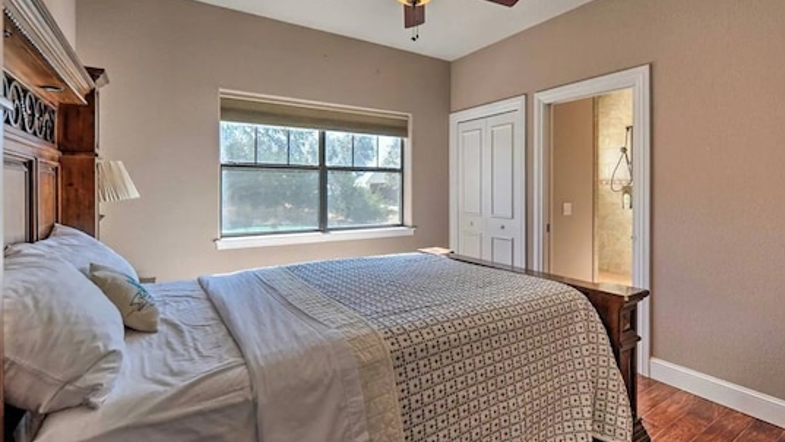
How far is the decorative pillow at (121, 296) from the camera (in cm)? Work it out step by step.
Endpoints: (101, 264), (152, 332)
Actual size ≈ 30.4 cm
Apparent size = √((152 − 101)² + (332 − 264)²) = 85 px
Focal length ≈ 430 px
Distance from the camera = focal length × actual size ÷ apparent size = 430 × 30.4 ÷ 85 = 153.8 cm
